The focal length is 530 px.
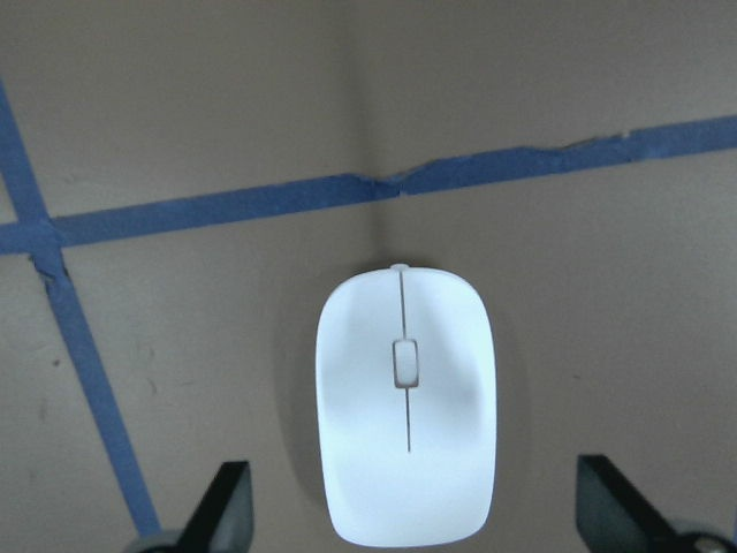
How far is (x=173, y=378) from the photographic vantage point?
19.0 cm

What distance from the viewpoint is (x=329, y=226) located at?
0.564 ft

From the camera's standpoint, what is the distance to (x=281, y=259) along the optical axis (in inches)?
6.91

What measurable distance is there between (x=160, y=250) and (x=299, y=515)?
0.118 m

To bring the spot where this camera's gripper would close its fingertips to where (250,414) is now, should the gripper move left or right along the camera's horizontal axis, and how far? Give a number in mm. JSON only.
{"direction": "left", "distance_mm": 57}

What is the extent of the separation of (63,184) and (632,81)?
0.177m

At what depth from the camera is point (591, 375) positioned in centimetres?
19.2

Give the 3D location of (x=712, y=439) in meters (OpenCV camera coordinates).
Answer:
(0.129, 0.064, 0.203)

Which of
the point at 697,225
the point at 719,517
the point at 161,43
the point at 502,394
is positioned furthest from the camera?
the point at 719,517

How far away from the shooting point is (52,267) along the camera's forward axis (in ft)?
0.575

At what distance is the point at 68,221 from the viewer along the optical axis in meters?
0.170

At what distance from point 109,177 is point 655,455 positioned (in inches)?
8.64

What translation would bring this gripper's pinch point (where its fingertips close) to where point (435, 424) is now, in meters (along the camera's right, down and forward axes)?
(0.010, -0.008, 0.021)

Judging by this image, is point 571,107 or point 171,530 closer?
point 571,107

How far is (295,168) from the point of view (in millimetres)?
165

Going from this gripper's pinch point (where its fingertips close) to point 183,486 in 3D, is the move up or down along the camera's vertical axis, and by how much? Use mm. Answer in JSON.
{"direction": "down", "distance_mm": 23}

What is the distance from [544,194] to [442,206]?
0.106 feet

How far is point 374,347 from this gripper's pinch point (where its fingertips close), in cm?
4.0

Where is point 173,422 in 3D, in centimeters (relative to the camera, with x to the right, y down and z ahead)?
(-7.5, 5.5, 19.7)

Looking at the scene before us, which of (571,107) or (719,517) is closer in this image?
(571,107)

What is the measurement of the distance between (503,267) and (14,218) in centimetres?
15.9

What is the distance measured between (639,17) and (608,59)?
13mm

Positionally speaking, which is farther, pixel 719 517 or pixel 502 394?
pixel 719 517

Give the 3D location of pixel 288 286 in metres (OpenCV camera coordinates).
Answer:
(-0.029, 0.005, 0.179)

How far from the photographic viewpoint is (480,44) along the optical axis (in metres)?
0.154

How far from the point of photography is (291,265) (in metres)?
0.176

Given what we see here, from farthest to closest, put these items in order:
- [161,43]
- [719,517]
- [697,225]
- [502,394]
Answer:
1. [719,517]
2. [502,394]
3. [697,225]
4. [161,43]
